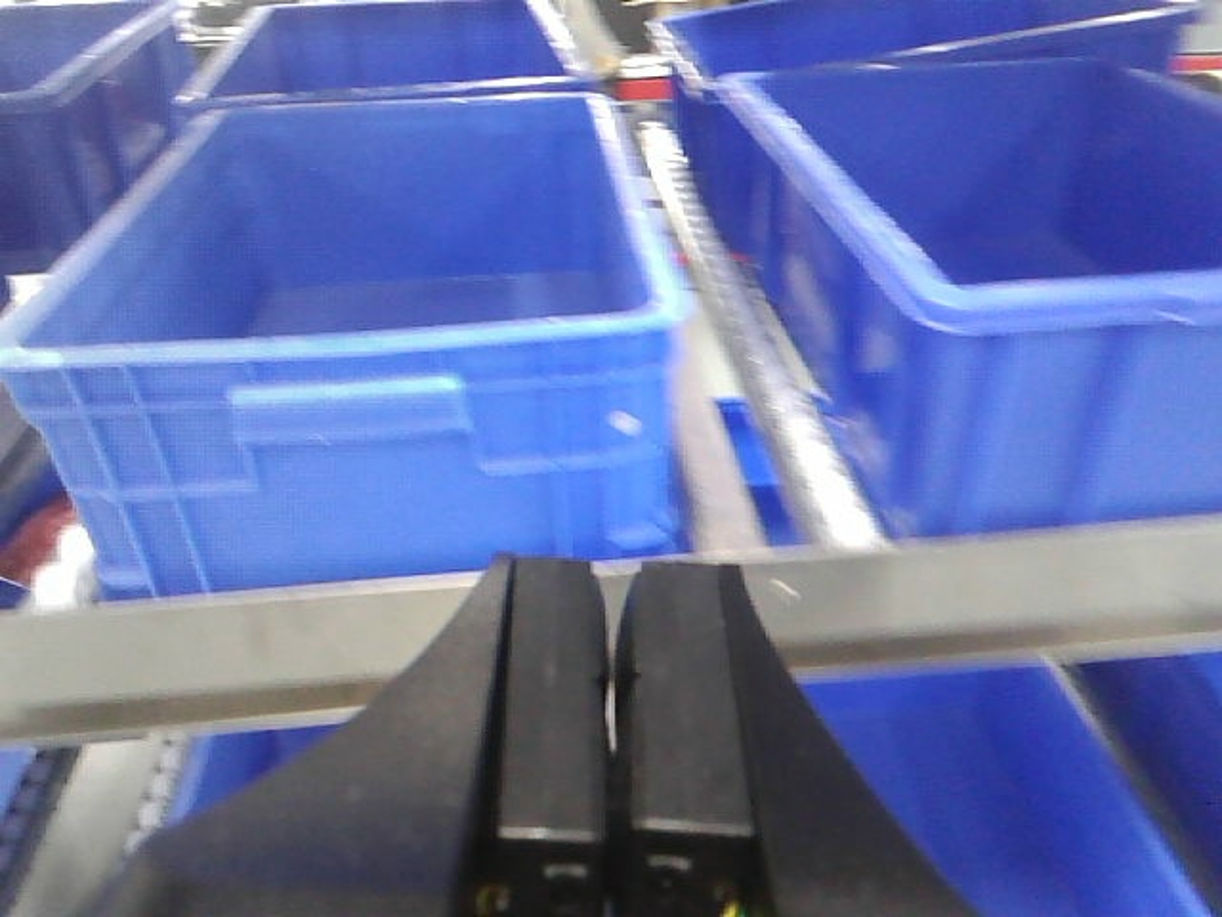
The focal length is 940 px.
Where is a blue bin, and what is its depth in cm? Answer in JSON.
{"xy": [316, 52], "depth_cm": 120.5}
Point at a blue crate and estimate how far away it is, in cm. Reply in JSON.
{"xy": [401, 409], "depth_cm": 43.7}
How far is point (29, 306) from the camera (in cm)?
46.9
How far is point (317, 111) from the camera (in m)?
0.758
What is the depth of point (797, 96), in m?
0.846
